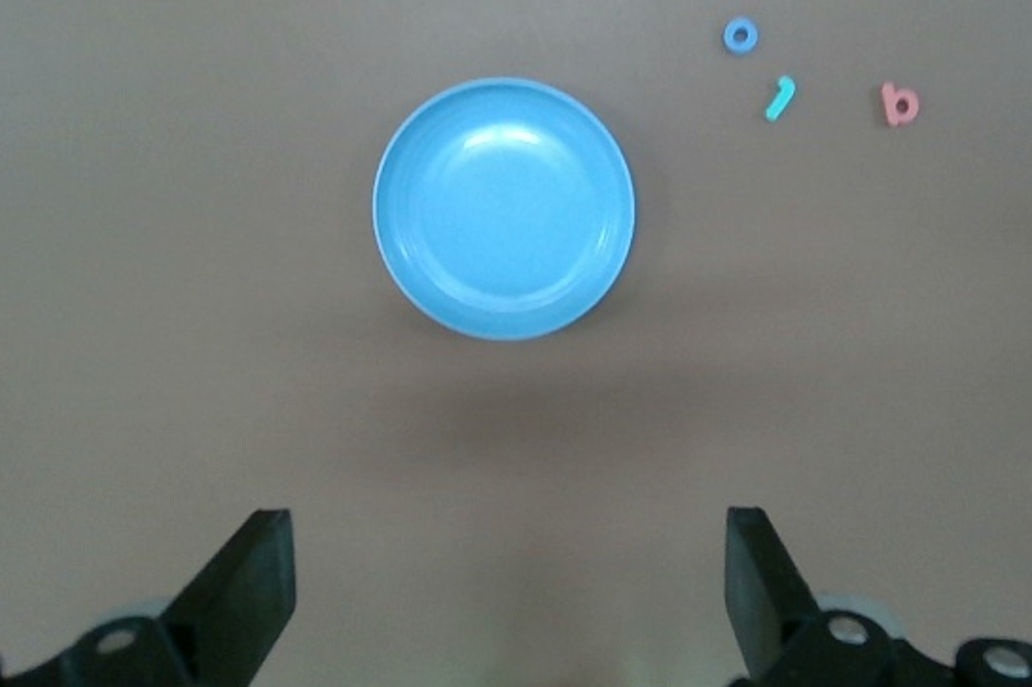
blue plate pixel ... (504, 209)
